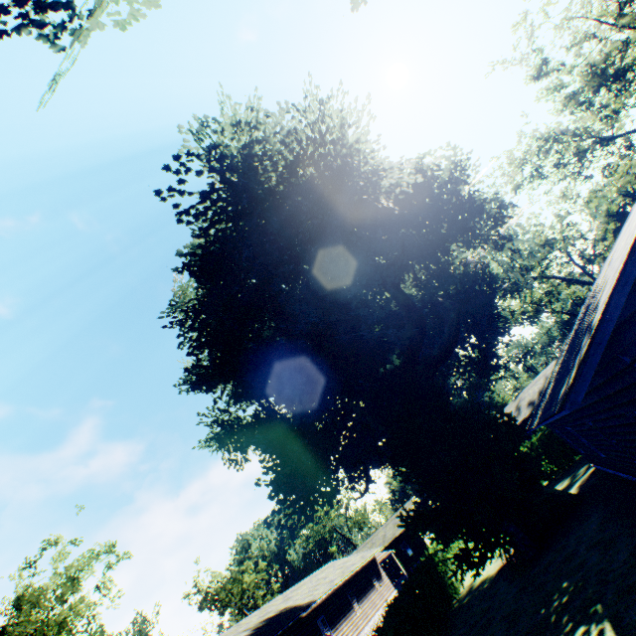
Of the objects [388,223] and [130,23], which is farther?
[388,223]

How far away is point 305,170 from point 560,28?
75.8ft

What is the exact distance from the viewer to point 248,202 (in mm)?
14805

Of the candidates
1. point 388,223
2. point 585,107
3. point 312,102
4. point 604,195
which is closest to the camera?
point 312,102

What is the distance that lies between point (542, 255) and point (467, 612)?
31654 millimetres

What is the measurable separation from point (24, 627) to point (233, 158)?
31534 mm

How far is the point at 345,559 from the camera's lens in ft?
111

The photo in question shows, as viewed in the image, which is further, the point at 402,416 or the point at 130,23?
the point at 402,416

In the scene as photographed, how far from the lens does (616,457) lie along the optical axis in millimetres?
11938

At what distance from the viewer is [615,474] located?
14742 millimetres

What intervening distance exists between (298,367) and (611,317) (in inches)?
606

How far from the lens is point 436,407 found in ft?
59.9

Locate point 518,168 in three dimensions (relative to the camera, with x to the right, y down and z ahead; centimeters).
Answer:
(1741, -1301, 2766)

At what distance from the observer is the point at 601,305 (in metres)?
5.32

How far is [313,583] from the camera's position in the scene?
1104 inches

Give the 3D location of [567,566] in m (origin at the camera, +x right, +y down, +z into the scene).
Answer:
(8.61, 8.58, 10.96)

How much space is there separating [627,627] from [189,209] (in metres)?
17.6

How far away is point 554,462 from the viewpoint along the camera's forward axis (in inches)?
1006

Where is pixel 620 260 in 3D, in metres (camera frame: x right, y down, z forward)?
(5.26, -0.99, 5.53)

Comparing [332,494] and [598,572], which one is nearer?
[598,572]

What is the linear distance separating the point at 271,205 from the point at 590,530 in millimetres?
19444

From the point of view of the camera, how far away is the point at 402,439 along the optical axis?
17.7 meters

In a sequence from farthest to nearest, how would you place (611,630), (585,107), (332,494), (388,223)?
(585,107) → (332,494) → (388,223) → (611,630)
